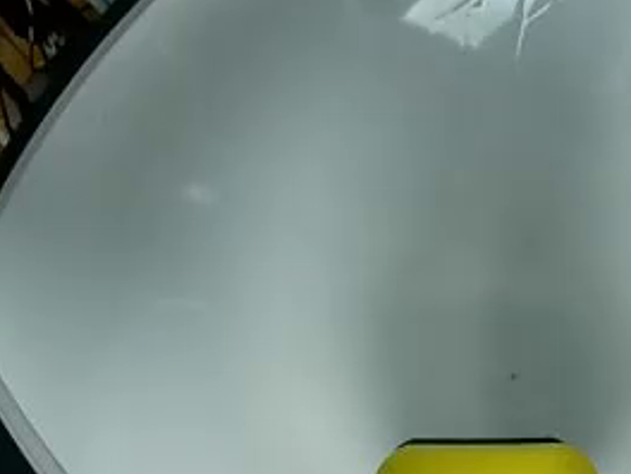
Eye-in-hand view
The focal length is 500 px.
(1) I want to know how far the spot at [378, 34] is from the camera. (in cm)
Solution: 22.0 centimetres.
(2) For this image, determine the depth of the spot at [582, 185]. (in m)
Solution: 0.169 metres.
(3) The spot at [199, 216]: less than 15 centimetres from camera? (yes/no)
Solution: No.
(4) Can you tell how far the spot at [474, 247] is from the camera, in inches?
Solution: 6.9 inches.
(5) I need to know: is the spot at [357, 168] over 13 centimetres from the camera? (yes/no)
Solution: Yes.
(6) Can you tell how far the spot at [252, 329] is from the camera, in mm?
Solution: 194 millimetres.
